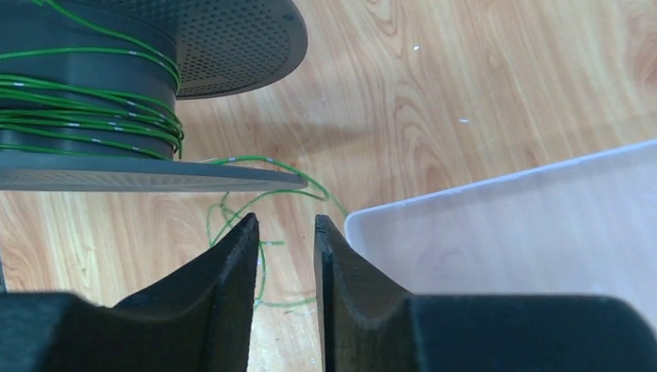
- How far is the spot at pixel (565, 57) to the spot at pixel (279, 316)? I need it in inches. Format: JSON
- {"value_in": 10.9}
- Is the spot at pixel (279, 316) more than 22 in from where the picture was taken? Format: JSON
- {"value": false}
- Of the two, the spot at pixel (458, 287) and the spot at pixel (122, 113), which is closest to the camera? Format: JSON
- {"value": "spot at pixel (122, 113)"}
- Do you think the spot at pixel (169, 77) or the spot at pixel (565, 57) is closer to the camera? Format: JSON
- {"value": "spot at pixel (169, 77)"}
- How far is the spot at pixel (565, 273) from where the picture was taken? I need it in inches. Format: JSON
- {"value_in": 11.3}
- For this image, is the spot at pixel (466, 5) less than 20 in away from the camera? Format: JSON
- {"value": true}
